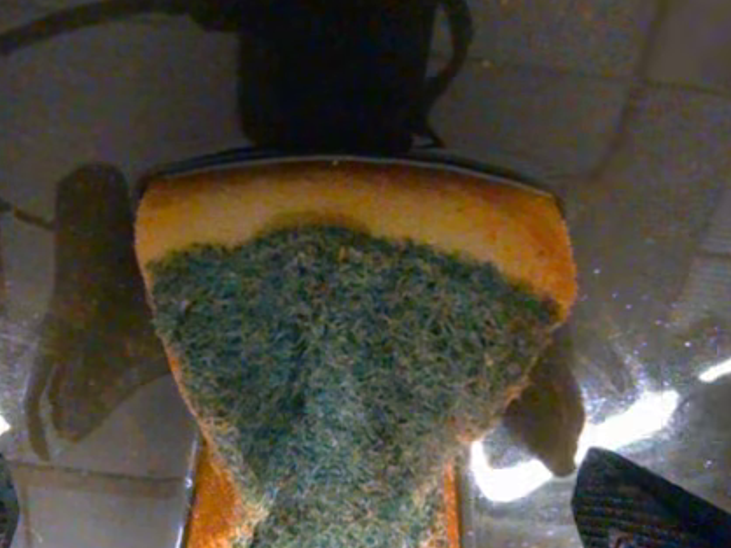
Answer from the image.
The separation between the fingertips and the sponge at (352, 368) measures 3.0 centimetres.
